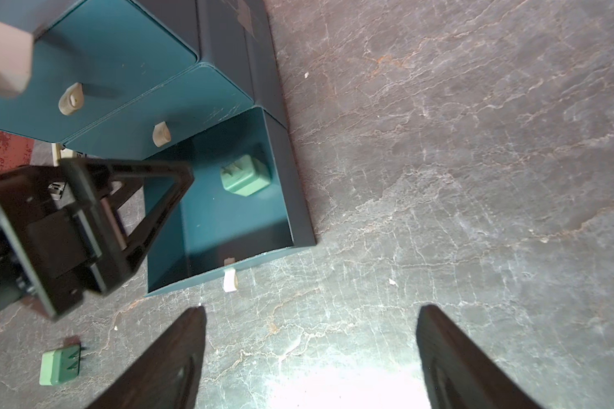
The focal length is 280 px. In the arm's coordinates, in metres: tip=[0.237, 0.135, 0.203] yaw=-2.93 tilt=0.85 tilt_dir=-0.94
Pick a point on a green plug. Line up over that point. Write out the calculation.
Green plug: pixel (244, 181)
Going straight down, the gripper lands at: (393, 281)
Gap right in the picture ≈ -0.142 m
Gap up in the picture ≈ 0.092 m
Picture right, in the arm's axes = (cos(yaw), sin(yaw)) = (cos(-2.93), sin(-2.93)) = (-0.978, -0.210)
Picture up, in the arm's axes = (-sin(yaw), cos(yaw)) = (0.210, -0.978)
Move = gap right × picture right + gap up × picture up = -0.142 × (-0.978, -0.210) + 0.092 × (0.210, -0.978) = (0.158, -0.060) m
New position = tip + move = (0.237, 0.135) + (0.158, -0.060) = (0.395, 0.075) m
Length of the move = √(0.158² + (-0.060)²) = 0.169 m
Already lined up (within 0.02 m)? 0.169 ≥ 0.02, so no
